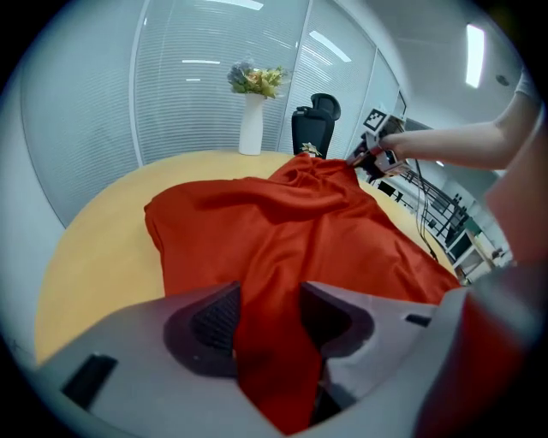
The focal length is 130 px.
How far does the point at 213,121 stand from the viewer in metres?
0.704

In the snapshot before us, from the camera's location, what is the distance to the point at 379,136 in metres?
0.213

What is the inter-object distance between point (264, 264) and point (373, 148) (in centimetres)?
34.2

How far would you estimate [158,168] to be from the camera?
0.293 metres

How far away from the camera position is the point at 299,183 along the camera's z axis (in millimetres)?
233

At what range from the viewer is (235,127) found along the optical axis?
79.8cm

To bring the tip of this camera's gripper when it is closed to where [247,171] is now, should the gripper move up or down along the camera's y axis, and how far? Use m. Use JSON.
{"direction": "up", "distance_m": 0.182}

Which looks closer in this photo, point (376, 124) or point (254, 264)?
point (254, 264)

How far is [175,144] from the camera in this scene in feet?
2.197

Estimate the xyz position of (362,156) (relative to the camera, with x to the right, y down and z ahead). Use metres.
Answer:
(0.241, -0.166, 0.283)

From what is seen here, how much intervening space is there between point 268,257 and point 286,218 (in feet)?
0.175

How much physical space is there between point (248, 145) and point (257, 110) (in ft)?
0.461

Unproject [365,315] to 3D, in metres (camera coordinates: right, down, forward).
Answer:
(0.042, 0.044, 0.042)

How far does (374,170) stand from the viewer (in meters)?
0.284

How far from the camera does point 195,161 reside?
1.180 feet

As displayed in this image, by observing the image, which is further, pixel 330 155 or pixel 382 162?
pixel 330 155

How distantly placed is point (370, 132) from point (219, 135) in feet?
2.977

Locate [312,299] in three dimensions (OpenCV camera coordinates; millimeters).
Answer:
(27, 54, 75)

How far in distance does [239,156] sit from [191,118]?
1.924 ft

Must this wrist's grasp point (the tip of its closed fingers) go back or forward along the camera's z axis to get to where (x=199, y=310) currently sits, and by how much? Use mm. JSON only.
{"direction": "back", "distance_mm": 61}

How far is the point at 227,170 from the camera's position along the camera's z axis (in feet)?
1.055

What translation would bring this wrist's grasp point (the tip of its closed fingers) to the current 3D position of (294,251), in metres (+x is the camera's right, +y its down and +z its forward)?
(0.014, -0.020, 0.019)

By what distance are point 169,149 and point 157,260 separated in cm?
94.3

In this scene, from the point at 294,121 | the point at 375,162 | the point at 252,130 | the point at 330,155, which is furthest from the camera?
the point at 330,155

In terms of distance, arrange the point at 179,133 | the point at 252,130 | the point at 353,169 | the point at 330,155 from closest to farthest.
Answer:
the point at 353,169 → the point at 252,130 → the point at 179,133 → the point at 330,155

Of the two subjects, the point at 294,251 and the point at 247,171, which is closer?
the point at 294,251

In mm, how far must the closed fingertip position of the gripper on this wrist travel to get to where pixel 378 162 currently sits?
342
